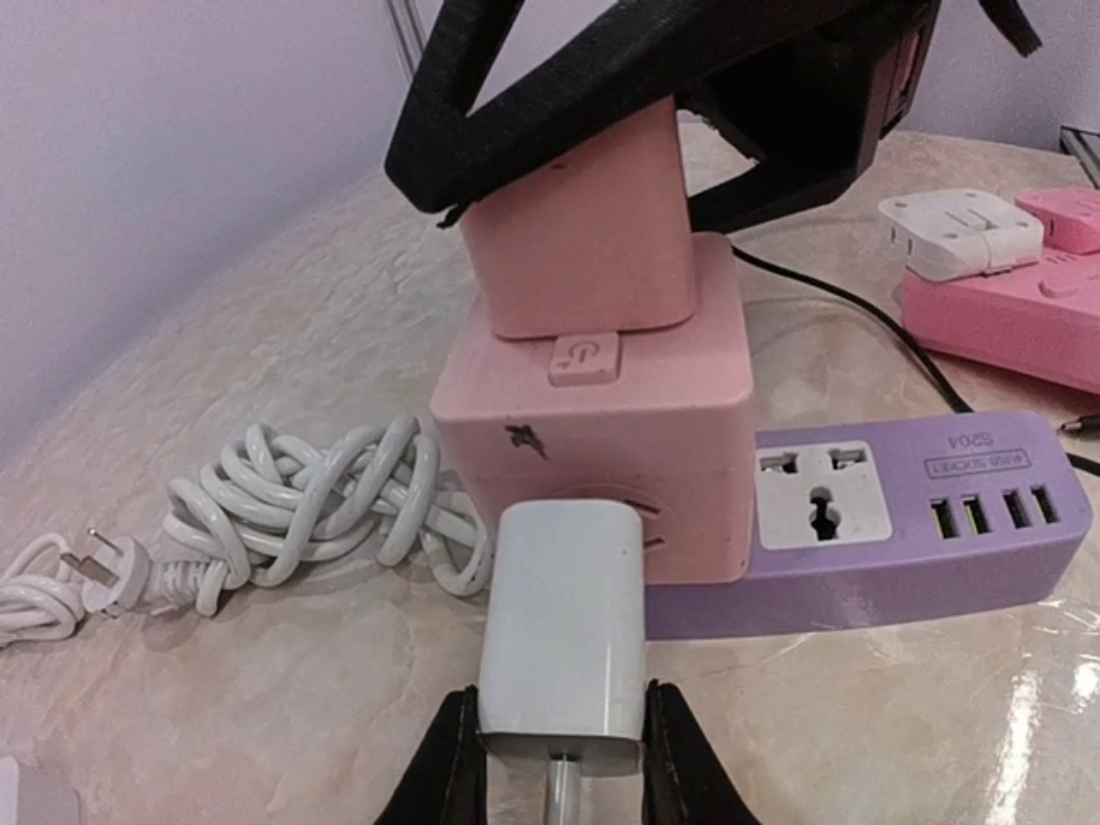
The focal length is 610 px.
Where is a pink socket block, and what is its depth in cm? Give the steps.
Position in the image: (636, 420)
Opposite edges: (436, 420), (750, 407)
Size in the image = √((750 − 436)² + (420 − 407)²) = 314 px
Physical size ≈ 5.3 cm
Distance = focal length × physical size ÷ size in the image = 610 × 5.3 ÷ 314 = 10.3 cm
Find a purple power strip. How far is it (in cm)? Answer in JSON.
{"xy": [953, 559], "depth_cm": 12.1}
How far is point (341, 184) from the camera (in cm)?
65.1
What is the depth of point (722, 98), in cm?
13.1
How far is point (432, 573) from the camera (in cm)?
18.6
